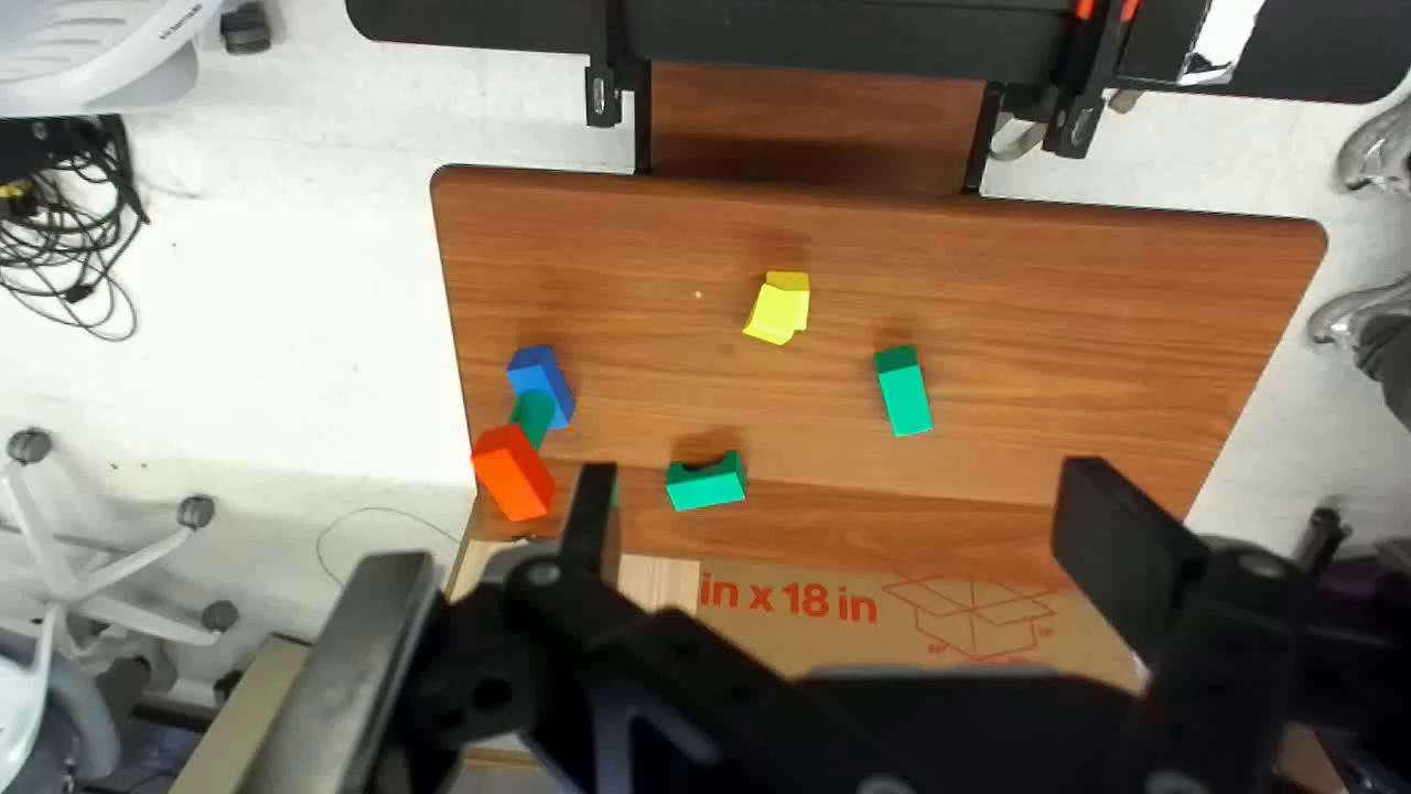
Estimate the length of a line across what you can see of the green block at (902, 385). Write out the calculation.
Actual span: about 6.7 cm
Edges: (893, 348), (915, 434)
Apparent span = sqrt((915 - 893)^2 + (434 - 348)^2) = 89 px
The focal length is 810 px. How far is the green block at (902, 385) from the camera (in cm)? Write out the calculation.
Depth = focal length * actual span / apparent span = 810 * 6.7 / 89 = 61.0 cm
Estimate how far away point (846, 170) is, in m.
1.195
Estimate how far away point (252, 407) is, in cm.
165.0
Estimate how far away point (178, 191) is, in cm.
139.0
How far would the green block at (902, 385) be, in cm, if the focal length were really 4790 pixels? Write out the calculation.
Depth = focal length * actual span / apparent span = 4790 * 6.7 / 89 = 360.6 cm
